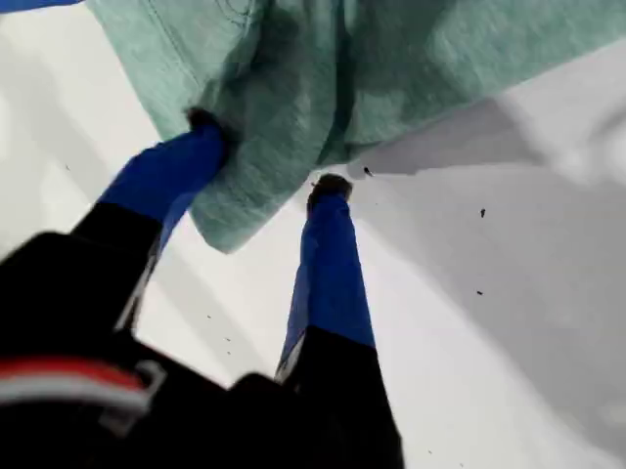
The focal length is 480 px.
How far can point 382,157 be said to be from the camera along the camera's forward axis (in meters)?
0.156

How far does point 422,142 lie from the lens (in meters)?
0.146

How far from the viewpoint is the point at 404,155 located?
0.151 metres

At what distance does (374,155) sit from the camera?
6.20 inches

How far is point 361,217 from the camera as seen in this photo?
6.80 inches

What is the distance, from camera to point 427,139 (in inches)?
5.68
